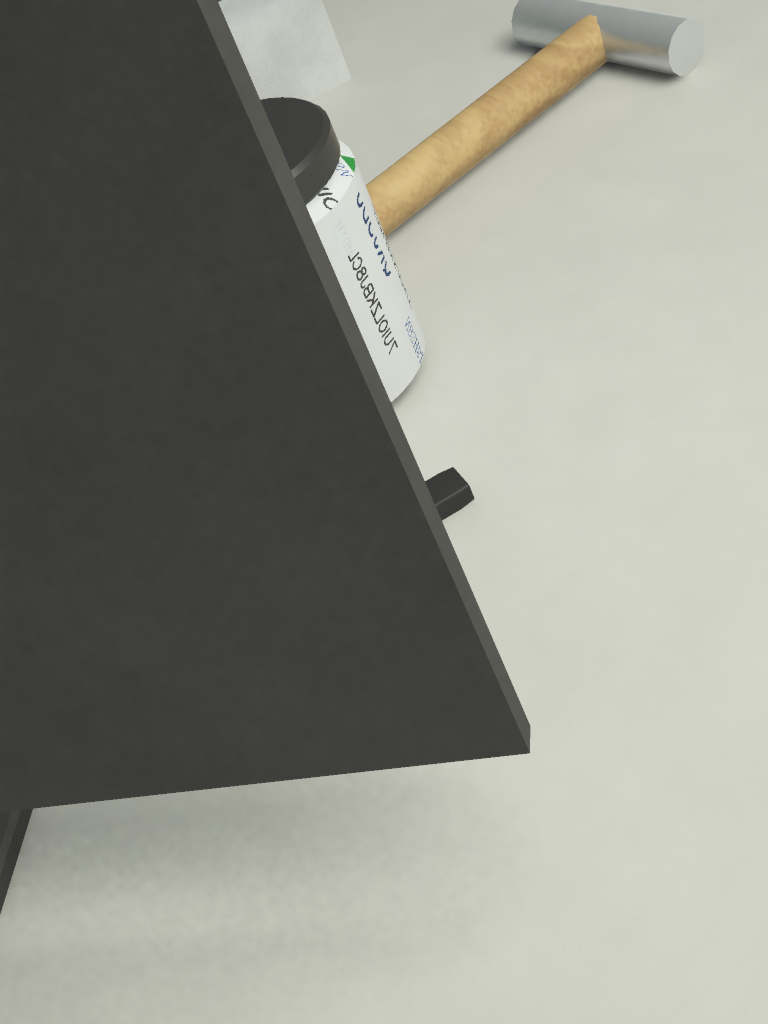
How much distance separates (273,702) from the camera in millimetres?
315

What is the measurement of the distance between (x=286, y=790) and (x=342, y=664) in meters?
0.140

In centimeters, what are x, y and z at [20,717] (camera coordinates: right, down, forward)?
(-9.0, 5.1, 32.9)

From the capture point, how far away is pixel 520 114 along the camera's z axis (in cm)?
65.1

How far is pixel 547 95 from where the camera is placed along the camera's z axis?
2.157ft

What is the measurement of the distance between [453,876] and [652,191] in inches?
13.35

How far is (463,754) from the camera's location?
324 mm

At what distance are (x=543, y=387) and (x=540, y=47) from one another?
277mm

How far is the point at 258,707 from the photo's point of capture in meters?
0.317

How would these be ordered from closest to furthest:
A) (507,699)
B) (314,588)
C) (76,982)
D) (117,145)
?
(117,145), (314,588), (507,699), (76,982)

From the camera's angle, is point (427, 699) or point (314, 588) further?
point (427, 699)

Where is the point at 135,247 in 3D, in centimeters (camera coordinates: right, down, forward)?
(-4.2, -4.5, 22.3)

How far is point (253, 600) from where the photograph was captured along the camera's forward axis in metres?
0.288

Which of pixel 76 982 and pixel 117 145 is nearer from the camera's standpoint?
pixel 117 145

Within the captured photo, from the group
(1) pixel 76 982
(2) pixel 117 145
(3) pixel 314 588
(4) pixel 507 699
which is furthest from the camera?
(1) pixel 76 982

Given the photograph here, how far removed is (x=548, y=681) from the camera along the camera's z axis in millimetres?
425

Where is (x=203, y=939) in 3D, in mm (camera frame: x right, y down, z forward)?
(-54, 129, 400)

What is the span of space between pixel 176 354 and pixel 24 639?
0.324 ft

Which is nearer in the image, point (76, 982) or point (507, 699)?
point (507, 699)

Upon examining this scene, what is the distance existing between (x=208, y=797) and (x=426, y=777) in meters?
0.076

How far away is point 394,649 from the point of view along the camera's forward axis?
296 millimetres

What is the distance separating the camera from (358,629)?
0.958 feet

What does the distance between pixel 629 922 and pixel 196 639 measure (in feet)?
0.490
